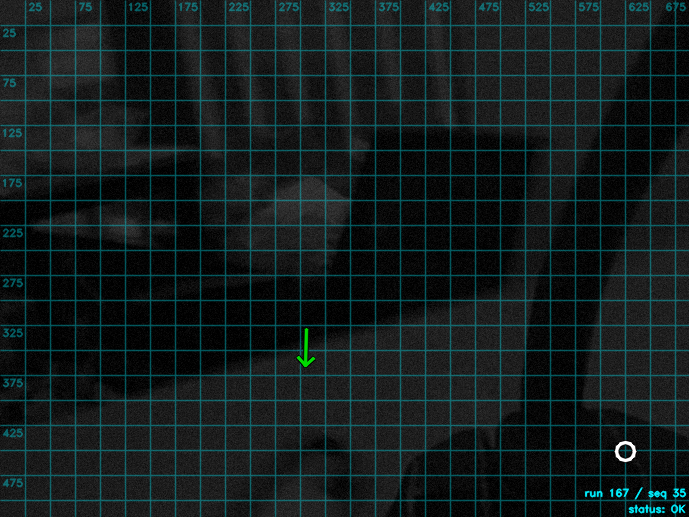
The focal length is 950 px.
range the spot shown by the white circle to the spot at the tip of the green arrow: 57 cm
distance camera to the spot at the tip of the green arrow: 64 cm
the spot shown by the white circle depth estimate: 8 cm
